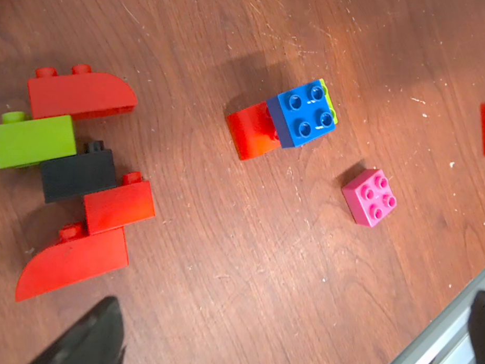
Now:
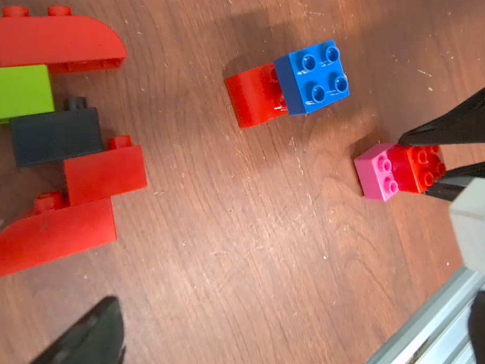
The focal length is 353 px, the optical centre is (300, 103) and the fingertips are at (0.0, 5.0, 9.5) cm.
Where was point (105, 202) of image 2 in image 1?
[119, 230]
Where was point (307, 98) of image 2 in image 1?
[295, 134]
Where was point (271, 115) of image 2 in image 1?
[267, 148]
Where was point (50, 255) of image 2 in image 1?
[72, 278]
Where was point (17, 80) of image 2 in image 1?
[46, 129]
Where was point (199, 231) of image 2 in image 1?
[204, 256]
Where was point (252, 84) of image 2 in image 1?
[250, 120]
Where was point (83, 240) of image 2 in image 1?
[100, 265]
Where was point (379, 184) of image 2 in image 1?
[365, 211]
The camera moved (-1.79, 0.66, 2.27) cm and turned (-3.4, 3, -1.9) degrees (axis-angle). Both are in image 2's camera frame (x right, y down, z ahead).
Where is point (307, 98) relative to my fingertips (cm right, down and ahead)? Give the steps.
Match in image 1: (295, 134)
Lens distortion: small
Without the rotation = (295, 134) rotated by (3.4, -3, 1.9) degrees = (276, 113)
Parallax in x = 276 − 307 = -31 px
Pixels from centre = 276 − 300 = -24 px
Depth = (focal length × move right − pixels from centre × move ahead) ÷ parallax = (353 × (-1.79) − (-24) × 2.27) ÷ (-31) = (-631.87 − (-54.48)) ÷ (-31) = -577.39 ÷ (-31) = 18.6 cm
Right of the camera = (x − centre x) × depth ÷ focal length = (307 − 300) × 18.6 ÷ 353 = 0.4 cm
Down from the camera = (y − centre y) × depth ÷ focal length = (98 − 103) × 18.6 ÷ 353 = -0.3 cm
From the fingertips = (right, down, depth) − fingertips = (0.4, -0.3, 18.6) − (0.0, 5.0, 9.5) = (0.4, -5.3, 9.1) cm
Would closing now pinch that exact spot? no
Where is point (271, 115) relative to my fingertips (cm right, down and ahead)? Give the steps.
Match in image 1: (267, 148)
Lens distortion: small
Without the rotation = (267, 148) rotated by (3.4, -3, 1.9) degrees = (247, 126)
Parallax in x = 247 − 271 = -24 px
Pixels from centre = 247 − 300 = -53 px
Depth = (focal length × move right − pixels from centre × move ahead) ÷ parallax = (353 × (-1.79) − (-53) × 2.27) ÷ (-24) = (-631.87 − (-120.31)) ÷ (-24) = -511.56 ÷ (-24) = 21.3 cm
Right of the camera = (x − centre x) × depth ÷ focal length = (271 − 300) × 21.3 ÷ 353 = -1.7 cm
Down from the camera = (y − centre y) × depth ÷ focal length = (115 − 103) × 21.3 ÷ 353 = 0.7 cm
From the fingertips = (right, down, depth) − fingertips = (-1.7, 0.7, 21.3) − (0.0, 5.0, 9.5) = (-1.7, -4.3, 11.8) cm
Would closing now pinch that exact spot? no
